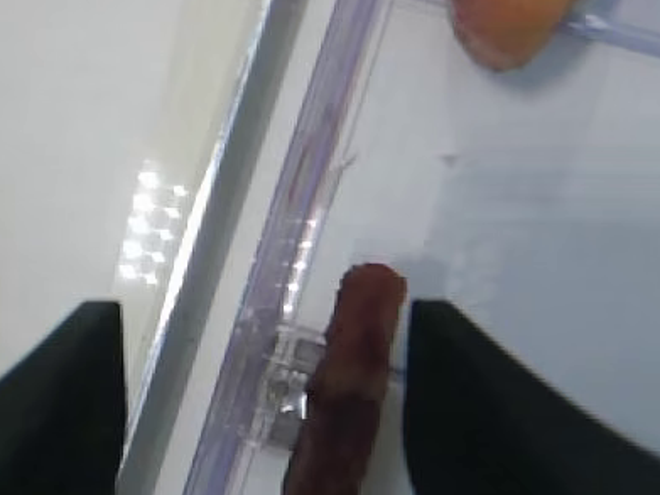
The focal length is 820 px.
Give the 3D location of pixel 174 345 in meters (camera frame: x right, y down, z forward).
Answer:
(-0.049, 0.031, 0.261)

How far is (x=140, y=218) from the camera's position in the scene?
265 millimetres

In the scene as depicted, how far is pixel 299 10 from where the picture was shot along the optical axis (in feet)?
0.862

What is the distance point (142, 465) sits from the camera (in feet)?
0.872

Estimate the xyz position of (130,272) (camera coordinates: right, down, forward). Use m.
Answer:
(-0.065, 0.008, 0.266)

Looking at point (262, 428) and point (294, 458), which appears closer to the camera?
point (294, 458)

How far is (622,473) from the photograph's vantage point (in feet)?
0.255

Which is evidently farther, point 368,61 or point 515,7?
point 368,61

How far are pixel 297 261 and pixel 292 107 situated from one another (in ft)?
0.163

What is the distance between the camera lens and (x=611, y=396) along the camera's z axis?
26.1 centimetres

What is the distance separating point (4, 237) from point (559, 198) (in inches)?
7.01

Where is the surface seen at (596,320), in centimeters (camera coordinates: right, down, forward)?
(8.0, 2.2, 26.0)

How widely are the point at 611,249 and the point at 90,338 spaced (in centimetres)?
19.5

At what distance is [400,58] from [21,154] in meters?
0.128

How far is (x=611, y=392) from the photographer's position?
0.855 feet

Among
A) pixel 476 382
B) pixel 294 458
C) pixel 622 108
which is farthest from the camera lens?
pixel 622 108

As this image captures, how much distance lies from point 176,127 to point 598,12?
0.136 m

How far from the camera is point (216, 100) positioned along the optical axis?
0.864 feet

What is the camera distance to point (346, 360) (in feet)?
0.579

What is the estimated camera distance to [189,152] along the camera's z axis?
10.39 inches

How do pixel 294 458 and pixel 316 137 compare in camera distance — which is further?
pixel 316 137

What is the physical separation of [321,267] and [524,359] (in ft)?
0.221

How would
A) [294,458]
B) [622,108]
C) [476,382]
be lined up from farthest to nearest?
[622,108]
[294,458]
[476,382]
